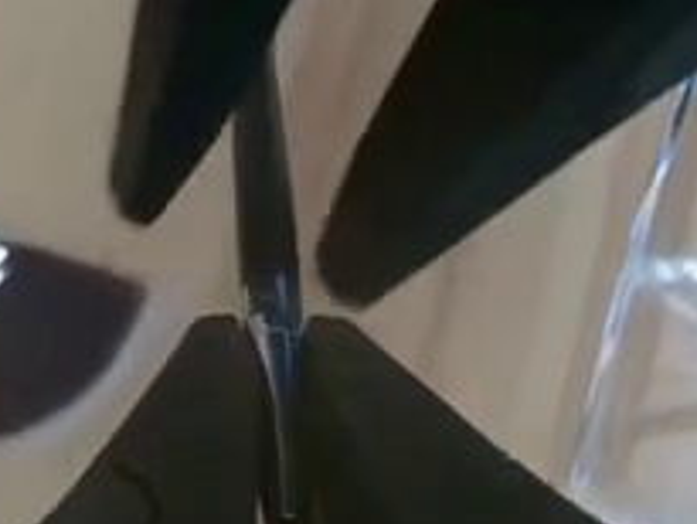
Q: Tell me whether the spot at (73, 379) is closer to the camera than the spot at (593, 505).
A: yes
Q: Tell me how much more distant the spot at (586, 484) is than the spot at (606, 49). Use centimeters. Round it.
A: Close to 15 cm.
Q: Assess if the spot at (147, 195) is at a larger distance from the camera than the spot at (35, 226).
A: no
Q: Find the depth of the spot at (453, 185). Use centimeters. Round it.
A: About 12 cm from the camera.
Q: Find the distance between the spot at (453, 185) and the spot at (593, 505). Use centimeters. Round it.
A: approx 16 cm
Q: Roughly how far is the spot at (73, 379) from the spot at (586, 484) in the actual scene? Use centimeters. Round it.
A: Approximately 12 cm.
Q: How far is the spot at (147, 195) to the spot at (606, 49)? Use centimeters. Round it.
A: I get 5 cm.
